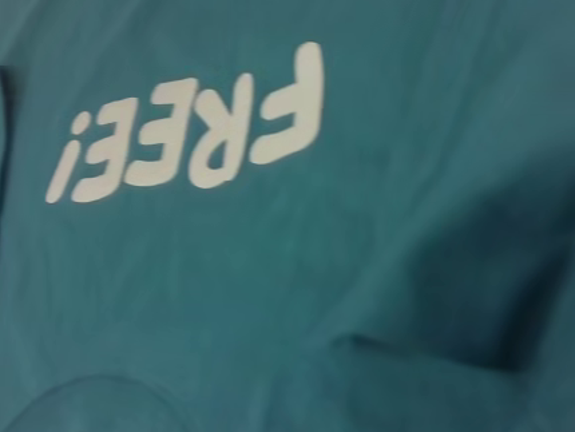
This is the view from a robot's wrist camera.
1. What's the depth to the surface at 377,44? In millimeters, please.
302
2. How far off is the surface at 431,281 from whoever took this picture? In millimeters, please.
218
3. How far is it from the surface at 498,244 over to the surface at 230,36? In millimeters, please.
190
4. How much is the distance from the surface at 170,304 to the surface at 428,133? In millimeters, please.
125
